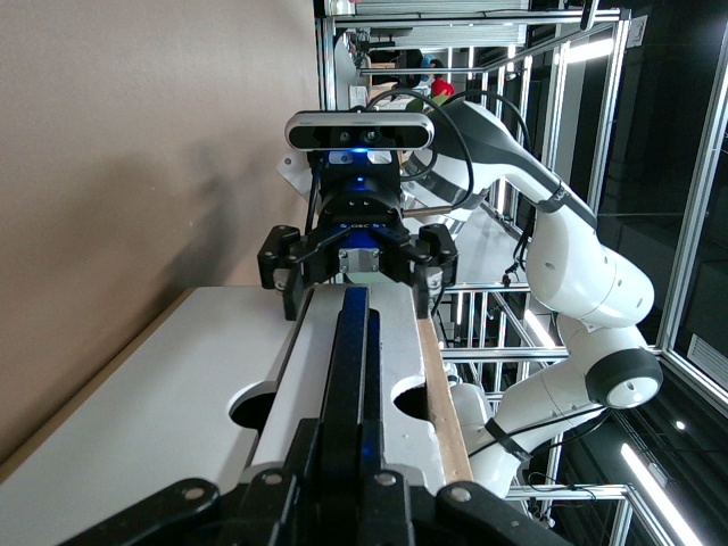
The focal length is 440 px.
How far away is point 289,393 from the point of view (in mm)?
214

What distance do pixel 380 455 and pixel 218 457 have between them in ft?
0.32

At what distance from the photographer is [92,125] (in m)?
0.27

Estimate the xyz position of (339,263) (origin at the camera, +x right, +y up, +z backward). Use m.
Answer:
(-0.021, 0.011, -0.330)

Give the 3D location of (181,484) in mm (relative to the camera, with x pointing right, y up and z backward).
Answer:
(-47, -52, -111)

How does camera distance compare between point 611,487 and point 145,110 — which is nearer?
point 145,110

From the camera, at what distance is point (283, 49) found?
845 millimetres

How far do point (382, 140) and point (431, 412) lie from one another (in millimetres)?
200

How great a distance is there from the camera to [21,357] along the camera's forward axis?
0.21 m

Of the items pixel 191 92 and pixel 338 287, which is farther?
pixel 191 92

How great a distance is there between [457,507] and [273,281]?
23.5 centimetres

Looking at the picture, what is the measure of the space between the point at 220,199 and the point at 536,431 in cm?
61.2

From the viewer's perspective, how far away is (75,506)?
6.86 inches

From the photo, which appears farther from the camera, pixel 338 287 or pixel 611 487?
pixel 611 487

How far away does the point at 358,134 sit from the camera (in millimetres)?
324

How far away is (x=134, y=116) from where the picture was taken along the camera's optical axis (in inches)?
12.29

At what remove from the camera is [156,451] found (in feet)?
0.65

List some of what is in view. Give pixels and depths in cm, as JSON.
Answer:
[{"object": "bar", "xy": [347, 353], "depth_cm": 19.5}]
